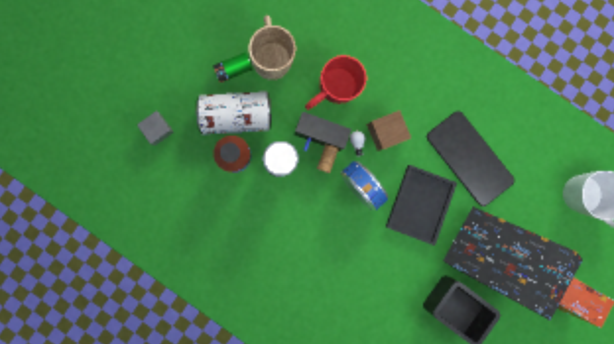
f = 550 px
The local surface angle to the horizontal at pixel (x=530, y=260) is 47°.
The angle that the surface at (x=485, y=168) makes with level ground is 0°.
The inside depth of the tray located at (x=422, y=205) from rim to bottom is 11mm.
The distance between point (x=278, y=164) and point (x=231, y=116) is 130mm.
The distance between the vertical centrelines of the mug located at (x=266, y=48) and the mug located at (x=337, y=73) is 124mm.
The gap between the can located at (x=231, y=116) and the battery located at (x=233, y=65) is 24mm.
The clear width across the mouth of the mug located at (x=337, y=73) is 69mm.
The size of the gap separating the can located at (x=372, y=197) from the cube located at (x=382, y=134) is 45mm.
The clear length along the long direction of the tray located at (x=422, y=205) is 103mm.
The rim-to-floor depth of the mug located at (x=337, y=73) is 71mm.
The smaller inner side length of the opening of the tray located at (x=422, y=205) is 75mm.
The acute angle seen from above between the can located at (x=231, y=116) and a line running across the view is 4°.
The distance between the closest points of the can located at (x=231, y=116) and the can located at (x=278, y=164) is 28mm.
